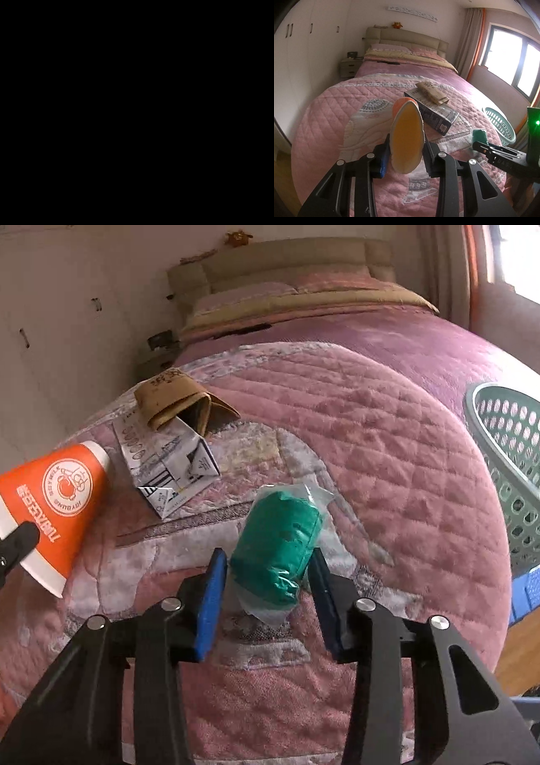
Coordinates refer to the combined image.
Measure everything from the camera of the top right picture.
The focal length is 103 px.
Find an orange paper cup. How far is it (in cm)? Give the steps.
Location: (407, 138)
Edges: (389, 134), (424, 136)
Span in the image = √((424 − 389)² + (136 − 134)²) = 35 px
Physical span ≈ 3.2 cm
Depth = focal length × physical span / span in the image = 103 × 3.2 / 35 = 9.4 cm
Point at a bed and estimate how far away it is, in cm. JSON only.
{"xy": [340, 108], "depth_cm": 20.1}
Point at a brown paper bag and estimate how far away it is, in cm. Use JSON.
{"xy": [432, 90], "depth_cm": 24.2}
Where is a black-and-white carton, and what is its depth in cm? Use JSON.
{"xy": [433, 113], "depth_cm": 20.3}
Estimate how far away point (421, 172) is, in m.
0.138
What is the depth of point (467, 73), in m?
2.027
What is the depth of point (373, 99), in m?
0.255
